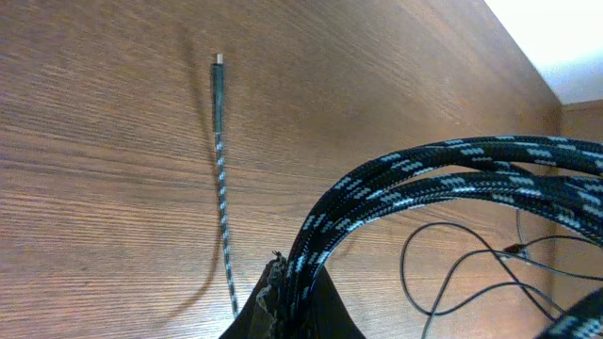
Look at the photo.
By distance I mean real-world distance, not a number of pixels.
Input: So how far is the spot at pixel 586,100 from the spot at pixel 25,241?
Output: Approx. 1228 millimetres
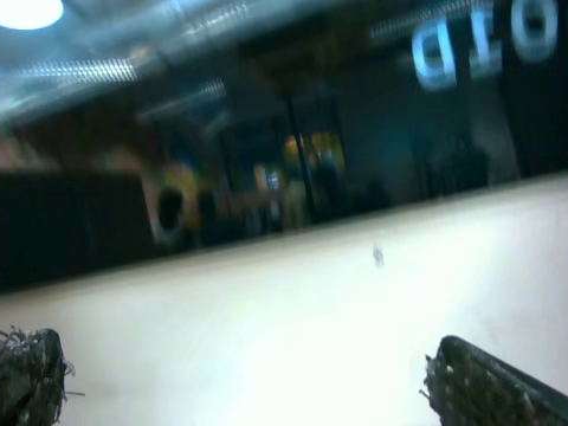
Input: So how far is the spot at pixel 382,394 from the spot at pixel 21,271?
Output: Approx. 1058 millimetres
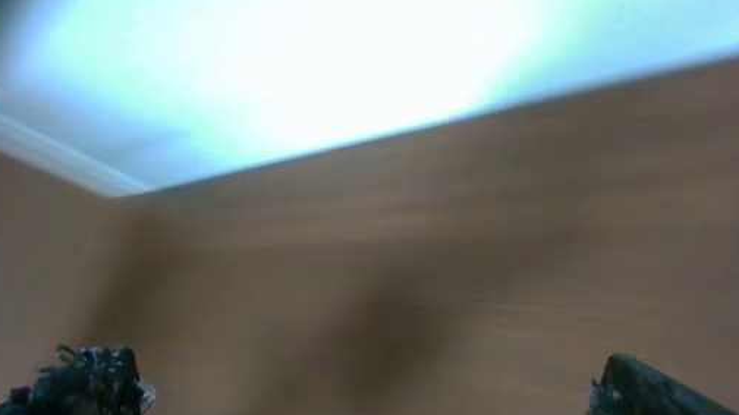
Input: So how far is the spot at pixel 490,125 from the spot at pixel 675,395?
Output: Approx. 478 millimetres
